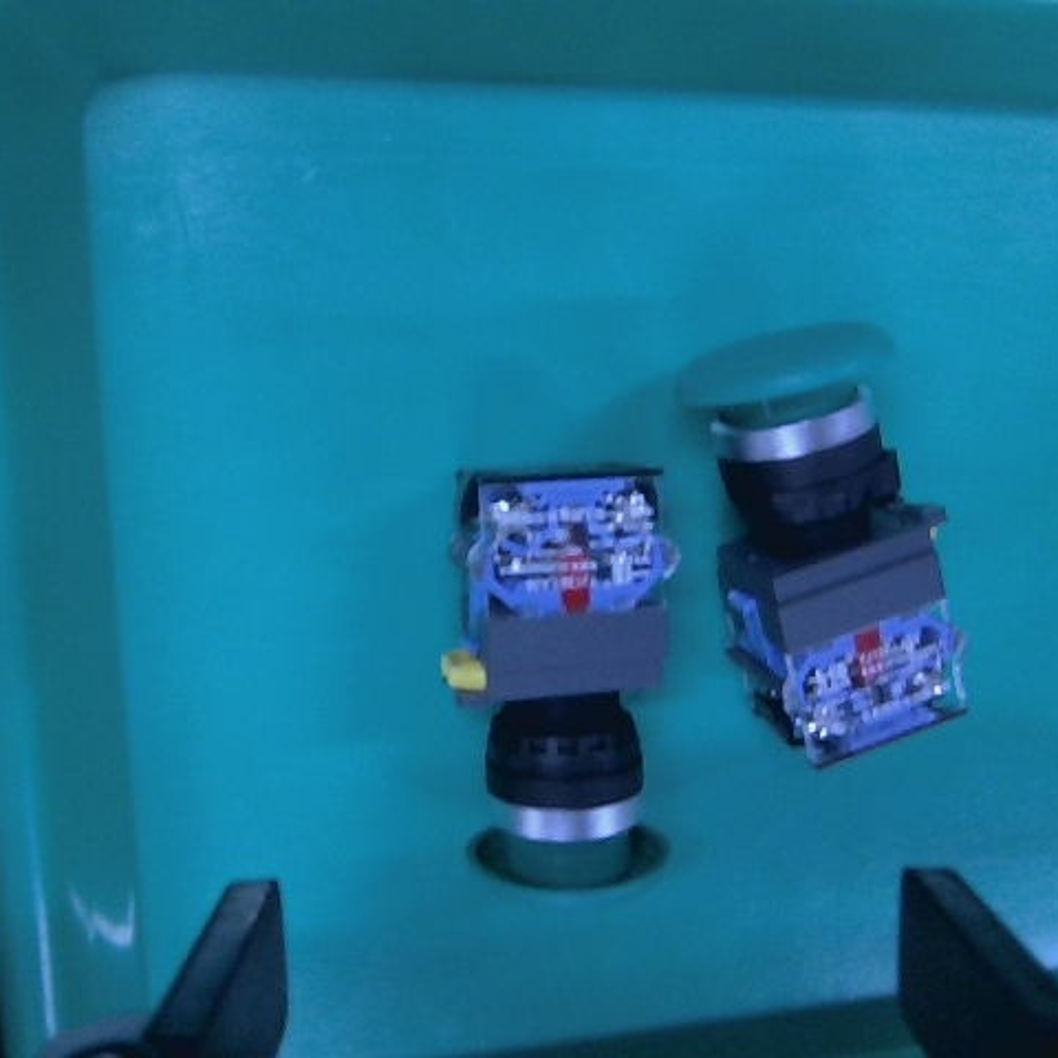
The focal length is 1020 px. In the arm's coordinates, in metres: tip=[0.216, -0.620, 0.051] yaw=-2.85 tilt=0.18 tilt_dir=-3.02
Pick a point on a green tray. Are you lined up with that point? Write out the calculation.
Green tray: pixel (272, 263)
Going straight down, the gripper lands at: (556, 848)
Error right in the picture: about -0.046 m
Error up in the picture: about 0.105 m
Picture right, in the arm's axes = (cos(yaw), sin(yaw)) = (cos(-2.85), sin(-2.85)) = (-0.958, -0.287)
Picture up, in the arm's axes = (-sin(yaw), cos(yaw)) = (0.287, -0.958)
Move = error right * picture right + error up * picture up = -0.046 * (-0.958, -0.287) + 0.105 * (0.287, -0.958) = (0.074, -0.087) m
New position = tip + move = (0.216, -0.620) + (0.074, -0.087) = (0.290, -0.707) m
Distance to move = sqrt(0.074^2 + (-0.087)^2) = 0.114 m
Lined up (within 0.02 m)? 0.114 >= 0.02, so no
